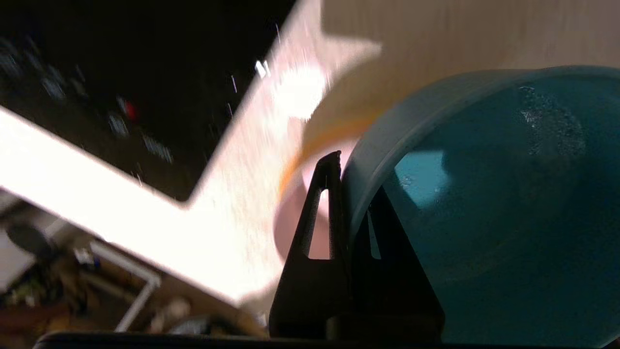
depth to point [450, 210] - 6.3 inches
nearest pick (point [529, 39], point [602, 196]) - point [602, 196]
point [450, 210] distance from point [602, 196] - 2.3 inches
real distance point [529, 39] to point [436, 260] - 5.2 inches
